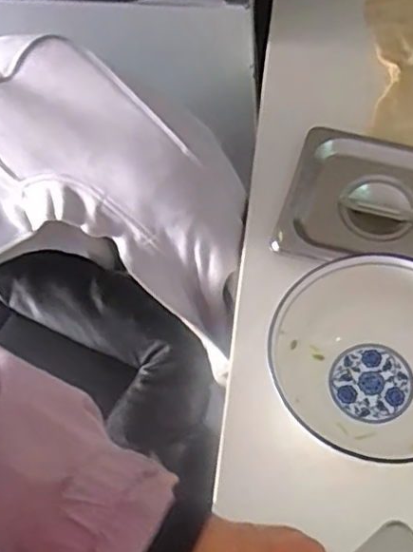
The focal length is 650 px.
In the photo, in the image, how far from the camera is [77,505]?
0.969 feet

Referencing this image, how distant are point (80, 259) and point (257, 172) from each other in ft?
1.05

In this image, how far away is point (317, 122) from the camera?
678 millimetres

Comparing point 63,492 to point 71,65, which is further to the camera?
point 71,65

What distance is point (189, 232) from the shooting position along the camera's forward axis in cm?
62.4

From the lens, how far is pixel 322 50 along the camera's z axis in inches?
29.57

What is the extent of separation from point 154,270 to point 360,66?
12.79 inches

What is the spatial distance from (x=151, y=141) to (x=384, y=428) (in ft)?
1.08

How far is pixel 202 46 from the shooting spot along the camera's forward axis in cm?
78.3

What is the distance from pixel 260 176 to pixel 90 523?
0.43m

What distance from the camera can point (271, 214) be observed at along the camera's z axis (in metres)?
0.62

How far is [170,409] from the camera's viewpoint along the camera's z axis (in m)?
0.76

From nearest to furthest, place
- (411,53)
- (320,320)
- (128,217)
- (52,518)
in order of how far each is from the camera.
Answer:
(52,518) < (320,320) < (128,217) < (411,53)

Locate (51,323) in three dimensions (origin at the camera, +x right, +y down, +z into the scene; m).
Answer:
(-0.189, 0.062, 0.839)

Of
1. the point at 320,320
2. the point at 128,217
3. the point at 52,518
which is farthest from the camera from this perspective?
the point at 128,217

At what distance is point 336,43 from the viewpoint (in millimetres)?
756

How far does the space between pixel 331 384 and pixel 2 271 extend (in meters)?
0.53

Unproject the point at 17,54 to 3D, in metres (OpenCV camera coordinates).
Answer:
(-0.169, -0.200, 0.653)

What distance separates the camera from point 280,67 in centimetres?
74.4

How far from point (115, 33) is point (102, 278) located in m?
0.29

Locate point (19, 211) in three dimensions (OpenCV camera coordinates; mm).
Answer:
(-203, -68, 767)

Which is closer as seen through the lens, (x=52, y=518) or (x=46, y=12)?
(x=52, y=518)
